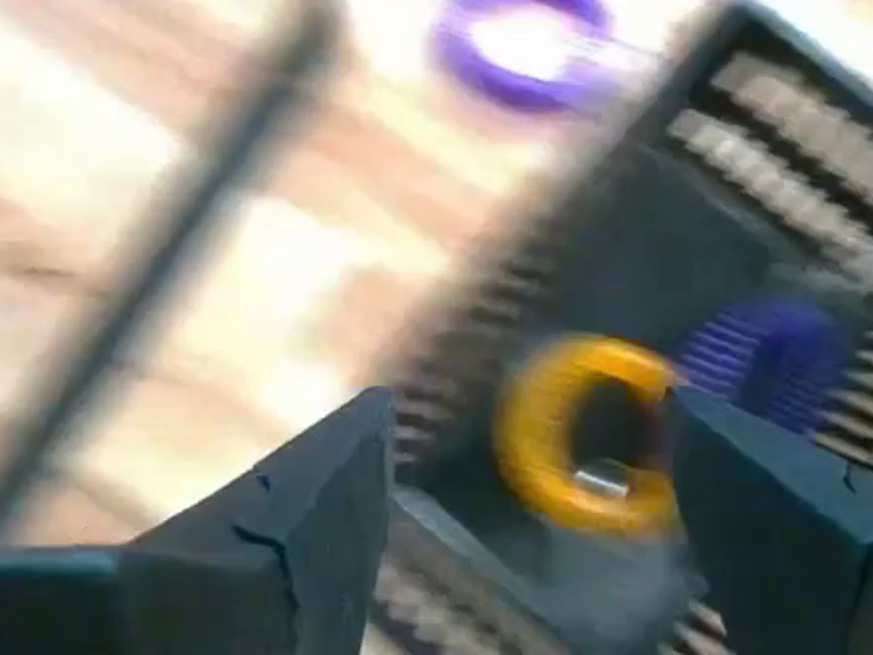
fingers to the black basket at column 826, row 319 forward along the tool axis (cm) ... 7.6
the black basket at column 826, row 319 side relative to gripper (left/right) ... right
